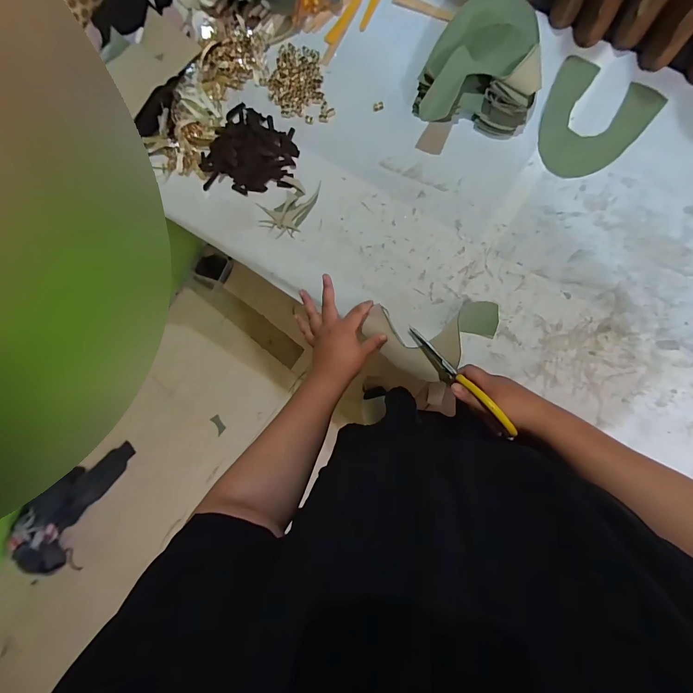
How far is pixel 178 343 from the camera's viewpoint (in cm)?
147.1

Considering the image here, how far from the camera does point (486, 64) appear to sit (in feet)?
1.694

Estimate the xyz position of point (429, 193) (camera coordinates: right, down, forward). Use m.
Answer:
(0.135, -0.250, 0.569)

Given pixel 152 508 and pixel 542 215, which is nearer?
pixel 542 215

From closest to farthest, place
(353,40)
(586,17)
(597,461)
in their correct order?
(597,461) → (586,17) → (353,40)

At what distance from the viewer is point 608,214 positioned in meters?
0.532

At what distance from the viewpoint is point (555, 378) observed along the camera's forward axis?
0.537 meters

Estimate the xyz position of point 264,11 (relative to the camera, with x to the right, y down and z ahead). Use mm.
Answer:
(-141, -577, 600)

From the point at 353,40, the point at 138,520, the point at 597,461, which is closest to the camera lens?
the point at 597,461

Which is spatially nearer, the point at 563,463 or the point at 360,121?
the point at 563,463

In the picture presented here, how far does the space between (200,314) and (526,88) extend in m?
1.320

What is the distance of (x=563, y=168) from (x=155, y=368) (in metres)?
1.502

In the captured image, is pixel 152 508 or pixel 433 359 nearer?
pixel 433 359

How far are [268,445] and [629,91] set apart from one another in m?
0.747

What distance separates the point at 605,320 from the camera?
529 mm

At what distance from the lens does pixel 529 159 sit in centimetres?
54.8

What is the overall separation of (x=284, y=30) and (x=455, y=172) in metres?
0.403

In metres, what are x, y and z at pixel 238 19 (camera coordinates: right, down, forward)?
(-0.192, -0.580, 0.618)

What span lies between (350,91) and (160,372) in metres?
1.308

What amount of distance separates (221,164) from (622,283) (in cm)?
68.9

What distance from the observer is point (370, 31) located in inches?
23.57

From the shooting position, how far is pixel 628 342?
1.712 ft

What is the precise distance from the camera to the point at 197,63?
635 mm
